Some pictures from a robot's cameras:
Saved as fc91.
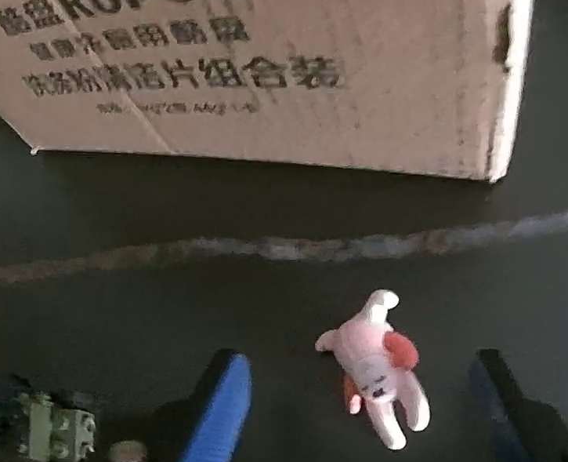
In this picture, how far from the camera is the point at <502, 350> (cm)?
Approximately 12.8 cm
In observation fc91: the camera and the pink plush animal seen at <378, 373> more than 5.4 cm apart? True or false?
True
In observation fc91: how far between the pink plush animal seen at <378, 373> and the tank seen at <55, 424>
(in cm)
Approximately 9.1 cm
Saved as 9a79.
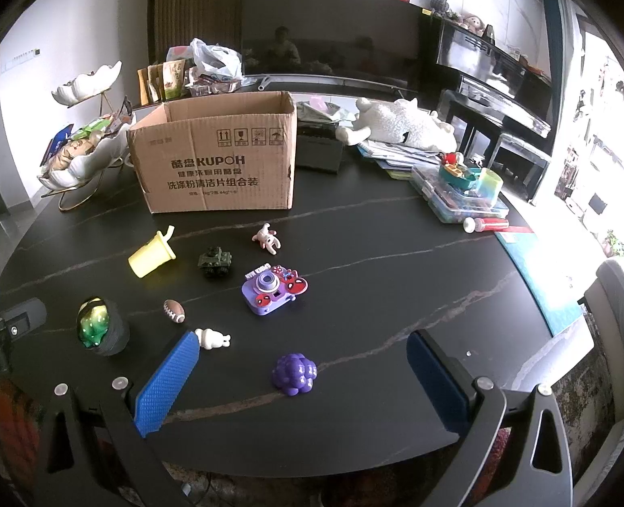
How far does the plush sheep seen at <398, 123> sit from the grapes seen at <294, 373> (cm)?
Approximately 53.4 cm
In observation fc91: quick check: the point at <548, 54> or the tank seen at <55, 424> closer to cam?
The tank seen at <55, 424>
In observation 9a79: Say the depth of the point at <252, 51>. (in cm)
Approximately 116.4 cm
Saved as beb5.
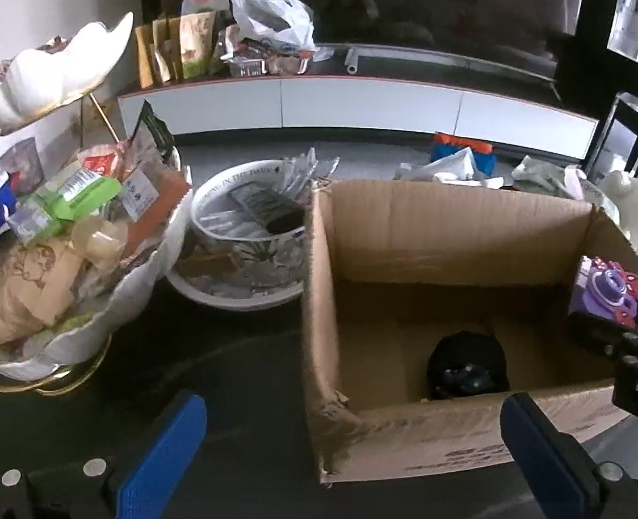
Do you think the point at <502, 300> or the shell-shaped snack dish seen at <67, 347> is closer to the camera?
The shell-shaped snack dish seen at <67, 347>
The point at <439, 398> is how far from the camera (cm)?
Approximately 22.9 cm
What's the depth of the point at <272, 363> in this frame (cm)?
Approximately 29.2 cm
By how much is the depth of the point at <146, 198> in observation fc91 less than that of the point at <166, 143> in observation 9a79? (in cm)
5.6 cm
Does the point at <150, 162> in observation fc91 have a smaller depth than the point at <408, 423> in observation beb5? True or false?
False
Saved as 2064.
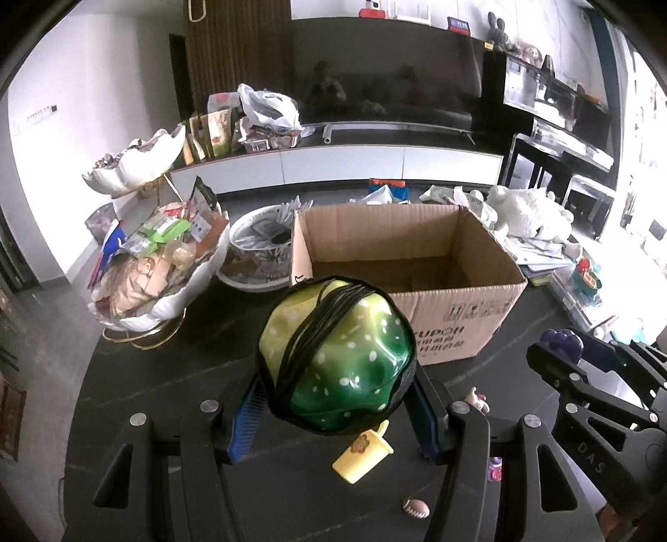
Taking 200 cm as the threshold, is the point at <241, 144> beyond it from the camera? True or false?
False
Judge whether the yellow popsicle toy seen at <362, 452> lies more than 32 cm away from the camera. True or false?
False
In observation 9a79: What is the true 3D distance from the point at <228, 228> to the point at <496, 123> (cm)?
Approximately 193.9 cm
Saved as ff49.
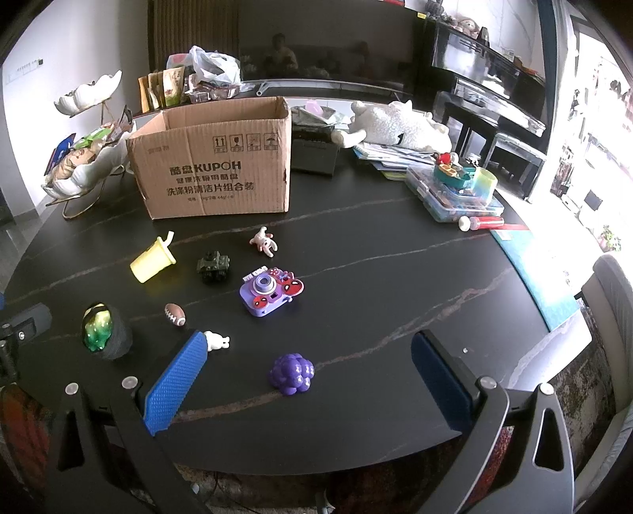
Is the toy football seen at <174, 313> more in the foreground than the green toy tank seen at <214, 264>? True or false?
True
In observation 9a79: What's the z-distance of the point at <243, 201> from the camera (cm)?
Approximately 34.7 cm
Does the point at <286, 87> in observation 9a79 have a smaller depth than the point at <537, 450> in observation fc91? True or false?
False
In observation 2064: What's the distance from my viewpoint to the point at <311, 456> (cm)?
Approximately 24.3 cm
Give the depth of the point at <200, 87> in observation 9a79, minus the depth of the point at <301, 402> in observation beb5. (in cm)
82.3 cm
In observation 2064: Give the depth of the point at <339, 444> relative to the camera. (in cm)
Approximately 25.2 cm
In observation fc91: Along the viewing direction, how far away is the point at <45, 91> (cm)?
Approximately 17.7 cm
